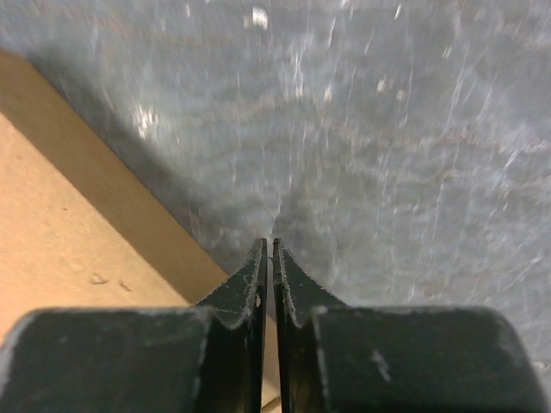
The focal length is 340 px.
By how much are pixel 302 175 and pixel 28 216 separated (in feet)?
0.37

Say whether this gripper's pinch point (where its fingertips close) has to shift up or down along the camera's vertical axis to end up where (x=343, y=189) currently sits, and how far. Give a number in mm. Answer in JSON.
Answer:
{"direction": "up", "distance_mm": 27}

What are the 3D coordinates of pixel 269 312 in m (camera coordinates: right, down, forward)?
(-0.001, 0.030, 0.095)

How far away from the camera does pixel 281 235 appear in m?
0.17

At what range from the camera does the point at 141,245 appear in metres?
0.13

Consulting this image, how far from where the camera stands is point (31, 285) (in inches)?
4.91

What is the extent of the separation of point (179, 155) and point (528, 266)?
197 millimetres

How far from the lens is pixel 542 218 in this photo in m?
0.18

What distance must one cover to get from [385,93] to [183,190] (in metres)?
0.11

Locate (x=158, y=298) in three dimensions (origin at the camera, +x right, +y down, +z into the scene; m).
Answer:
(-0.043, 0.034, 0.125)

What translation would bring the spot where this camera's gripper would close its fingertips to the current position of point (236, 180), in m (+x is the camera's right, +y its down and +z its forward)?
(-0.016, -0.031, 0.016)

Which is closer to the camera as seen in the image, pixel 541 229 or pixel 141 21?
pixel 141 21

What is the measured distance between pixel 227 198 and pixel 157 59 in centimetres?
7.1

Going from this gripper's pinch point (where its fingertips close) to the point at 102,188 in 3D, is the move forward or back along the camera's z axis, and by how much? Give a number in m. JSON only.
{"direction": "back", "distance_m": 0.021}

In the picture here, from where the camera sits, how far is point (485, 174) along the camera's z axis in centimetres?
17.2

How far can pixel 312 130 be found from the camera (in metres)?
0.16

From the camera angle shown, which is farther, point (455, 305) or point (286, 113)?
point (455, 305)

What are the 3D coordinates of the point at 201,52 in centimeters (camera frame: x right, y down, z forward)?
(-3.3, -7.0, 15.2)

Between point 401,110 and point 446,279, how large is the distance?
0.312 feet

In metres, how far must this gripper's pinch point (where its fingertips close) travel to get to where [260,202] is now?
0.03

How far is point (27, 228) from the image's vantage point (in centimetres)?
11.7

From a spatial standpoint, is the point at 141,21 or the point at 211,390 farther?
the point at 141,21

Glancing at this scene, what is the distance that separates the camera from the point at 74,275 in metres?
0.12

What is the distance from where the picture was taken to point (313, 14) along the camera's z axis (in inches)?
5.92

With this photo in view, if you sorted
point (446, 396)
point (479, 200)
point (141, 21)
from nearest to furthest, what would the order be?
point (446, 396)
point (141, 21)
point (479, 200)

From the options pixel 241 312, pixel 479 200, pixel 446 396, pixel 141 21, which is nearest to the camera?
pixel 446 396

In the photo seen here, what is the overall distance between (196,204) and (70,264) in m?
0.06
